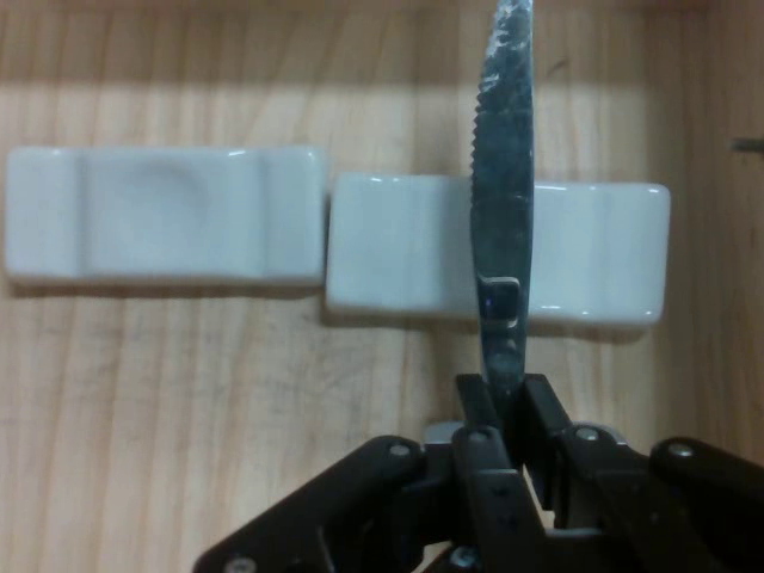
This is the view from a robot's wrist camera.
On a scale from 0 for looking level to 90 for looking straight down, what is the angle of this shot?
79°
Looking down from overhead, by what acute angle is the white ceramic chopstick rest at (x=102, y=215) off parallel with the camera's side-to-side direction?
1°
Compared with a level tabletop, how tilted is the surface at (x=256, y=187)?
12°
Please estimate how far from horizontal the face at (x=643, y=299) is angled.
9°
